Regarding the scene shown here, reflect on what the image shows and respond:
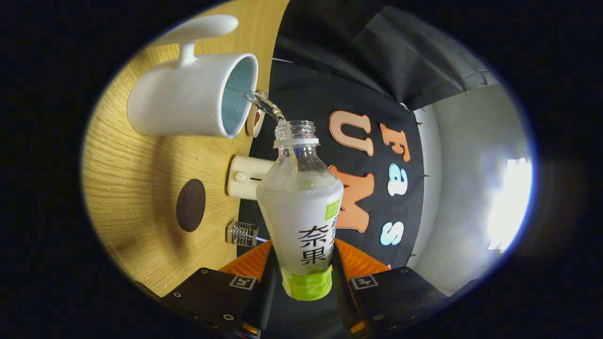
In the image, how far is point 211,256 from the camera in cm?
28.9

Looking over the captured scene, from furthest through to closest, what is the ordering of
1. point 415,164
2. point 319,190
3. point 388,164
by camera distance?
1. point 415,164
2. point 388,164
3. point 319,190

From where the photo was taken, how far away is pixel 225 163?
0.37 meters

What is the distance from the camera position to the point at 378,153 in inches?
34.64

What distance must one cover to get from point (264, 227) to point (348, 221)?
41.0cm

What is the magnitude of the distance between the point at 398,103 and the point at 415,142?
0.44m

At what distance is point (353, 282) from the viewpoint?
62 millimetres

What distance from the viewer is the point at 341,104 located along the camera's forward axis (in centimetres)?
85.2

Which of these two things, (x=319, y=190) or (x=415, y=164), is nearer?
(x=319, y=190)

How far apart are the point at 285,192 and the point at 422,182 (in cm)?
145.6

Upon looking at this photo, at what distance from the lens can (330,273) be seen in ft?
0.38

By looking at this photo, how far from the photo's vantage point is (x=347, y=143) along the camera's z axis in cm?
80.7

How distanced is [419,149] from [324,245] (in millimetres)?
1510

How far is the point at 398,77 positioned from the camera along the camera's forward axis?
31.08 inches

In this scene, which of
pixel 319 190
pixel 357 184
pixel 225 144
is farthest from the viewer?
pixel 357 184

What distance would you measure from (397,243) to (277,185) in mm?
1205

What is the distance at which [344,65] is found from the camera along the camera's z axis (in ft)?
2.46

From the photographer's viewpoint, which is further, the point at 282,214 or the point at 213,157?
the point at 213,157

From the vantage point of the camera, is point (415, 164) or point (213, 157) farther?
point (415, 164)

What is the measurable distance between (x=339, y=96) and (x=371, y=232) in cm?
98.3

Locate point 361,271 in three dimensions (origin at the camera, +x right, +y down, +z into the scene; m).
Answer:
(0.037, 0.073, 0.078)

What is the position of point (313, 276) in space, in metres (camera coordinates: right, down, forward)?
(0.007, 0.098, 0.104)

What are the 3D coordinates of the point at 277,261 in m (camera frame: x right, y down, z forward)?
(-0.024, 0.084, 0.111)
